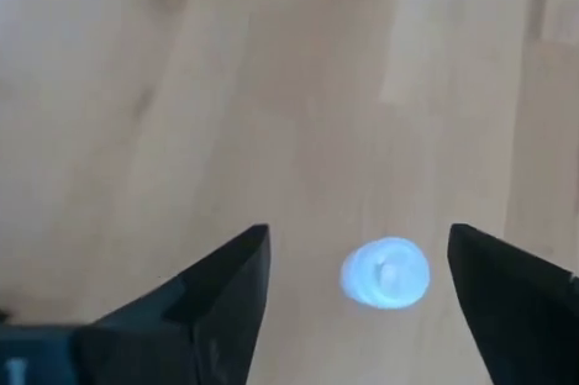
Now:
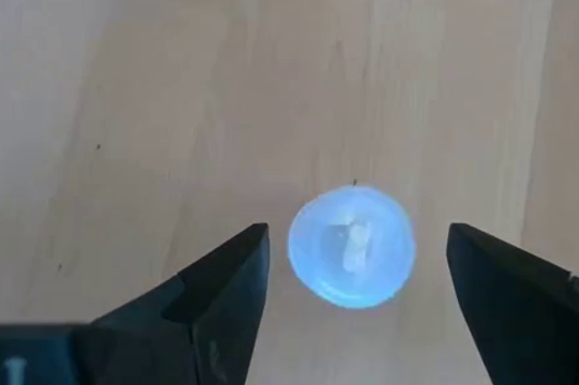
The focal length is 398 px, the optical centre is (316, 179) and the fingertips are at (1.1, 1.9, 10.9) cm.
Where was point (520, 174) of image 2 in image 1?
[498, 229]
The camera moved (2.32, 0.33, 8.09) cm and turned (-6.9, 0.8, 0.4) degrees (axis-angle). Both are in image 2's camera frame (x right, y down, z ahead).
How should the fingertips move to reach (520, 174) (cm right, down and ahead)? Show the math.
In image 1: (498, 229)
Lens distortion: small
With the camera's turn undone = (498, 229) rotated by (6.9, -0.8, -0.4) degrees = (490, 179)
Parallax in x = 490 - 520 = -30 px
Pixels from centre = 490 - 316 = 174 px
Depth = (focal length * move right - pixels from centre * move ahead) / parallax = (398 * 2.32 - 174 * 8.09) / (-30) = (923.36 - 1407.66) / (-30) = -484.3 / (-30) = 16.1 cm
Right of the camera = (x - centre x) * depth / focal length = (520 - 316) * 16.1 / 398 = 8.3 cm
Down from the camera = (y - centre y) * depth / focal length = (174 - 179) * 16.1 / 398 = -0.2 cm
From the fingertips = (right, down, depth) - fingertips = (8.3, -0.2, 16.1) - (1.1, 1.9, 10.9) = (7.2, -2.1, 5.2) cm
Would closing now pinch that exact spot? no
